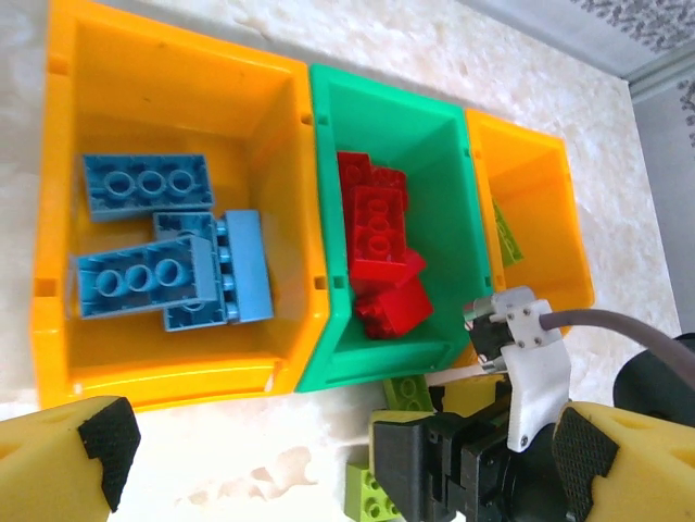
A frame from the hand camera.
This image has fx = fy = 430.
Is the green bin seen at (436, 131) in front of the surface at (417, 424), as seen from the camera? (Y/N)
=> N
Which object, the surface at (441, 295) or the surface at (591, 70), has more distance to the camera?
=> the surface at (591, 70)
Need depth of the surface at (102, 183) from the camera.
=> 8.8 inches
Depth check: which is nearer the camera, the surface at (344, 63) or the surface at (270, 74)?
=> the surface at (270, 74)
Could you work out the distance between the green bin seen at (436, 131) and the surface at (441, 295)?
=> 4.6 inches
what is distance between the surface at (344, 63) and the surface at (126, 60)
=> 7.8 inches
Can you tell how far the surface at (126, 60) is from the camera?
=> 8.0 inches
